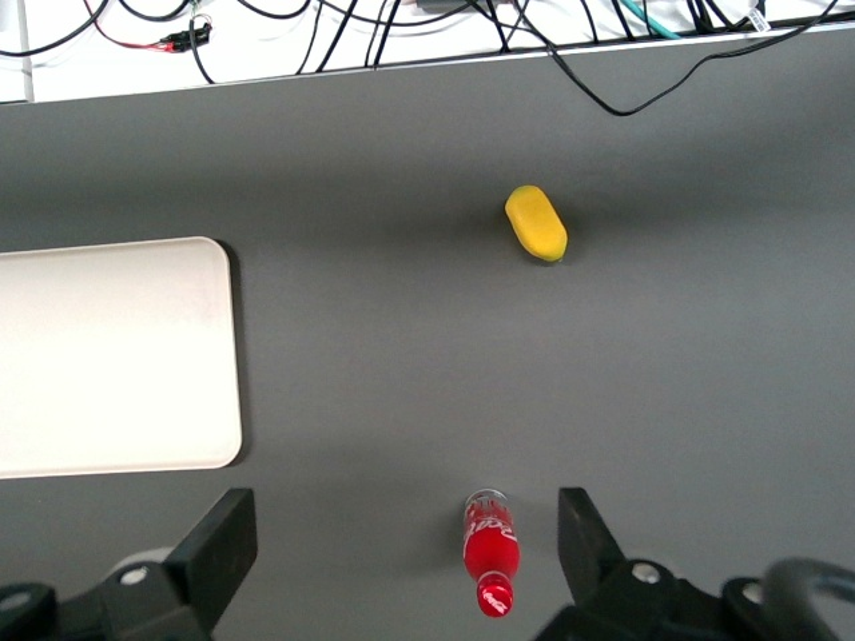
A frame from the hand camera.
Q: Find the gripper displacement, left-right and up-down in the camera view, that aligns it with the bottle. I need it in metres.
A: 0.058 metres right; 0.183 metres down.
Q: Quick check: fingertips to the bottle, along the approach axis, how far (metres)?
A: 0.274 metres.
